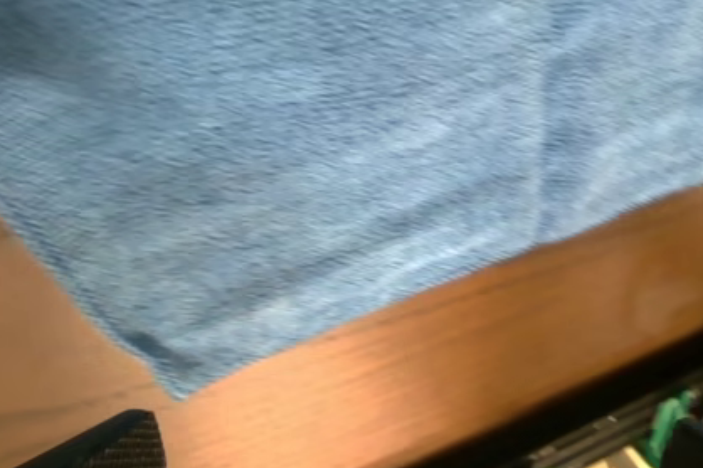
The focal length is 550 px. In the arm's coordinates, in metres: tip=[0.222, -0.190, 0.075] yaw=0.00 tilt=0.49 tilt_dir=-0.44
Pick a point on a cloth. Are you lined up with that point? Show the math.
Cloth: pixel (271, 130)
Where the gripper would land: (275, 198)
Gap right in the picture ≈ 0.001 m
Gap up in the picture ≈ 0.022 m
Picture right, in the arm's axes = (cos(yaw), sin(yaw)) = (cos(0.00), sin(0.00)) = (1.000, 0.000)
Picture up, in the arm's axes = (-sin(yaw), cos(yaw)) = (0.000, 1.000)
Move = gap right × picture right + gap up × picture up = 0.001 × (1.000, 0.000) + 0.022 × (0.000, 1.000) = (0.001, 0.022) m
Goal = tip + move = (0.222, -0.190) + (0.001, 0.022) = (0.223, -0.168) m
Length of the move = √(0.001² + 0.022²) = 0.022 m
Lined up (within 0.02 m)? 0.022 ≥ 0.02, so no
